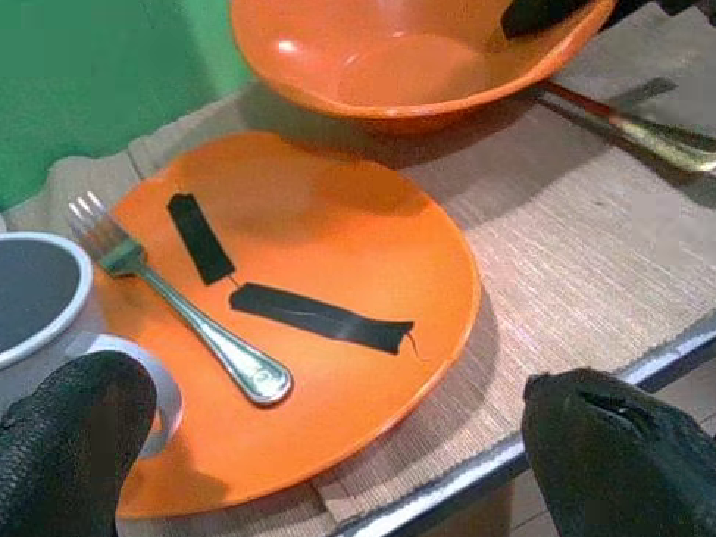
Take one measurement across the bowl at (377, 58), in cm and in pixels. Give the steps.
Actual size ≈ 16.3 cm
Edges: (244, 58), (571, 58)
Size in pixels = 571 − 244 = 327 px
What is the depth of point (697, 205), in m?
0.26
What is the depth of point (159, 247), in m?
0.33
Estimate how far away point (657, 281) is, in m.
0.24
